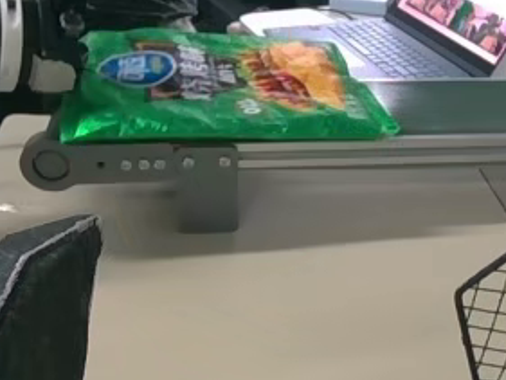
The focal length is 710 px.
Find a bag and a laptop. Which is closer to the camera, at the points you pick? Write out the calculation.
Bag: at (153, 85), depth ≈ 50.0 cm
Laptop: at (451, 26), depth ≈ 114.1 cm
Comparison: 50.0 < 114.1
Closer: bag
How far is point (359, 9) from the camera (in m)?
1.367
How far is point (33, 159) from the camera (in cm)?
45.4
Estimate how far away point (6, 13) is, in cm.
42.0
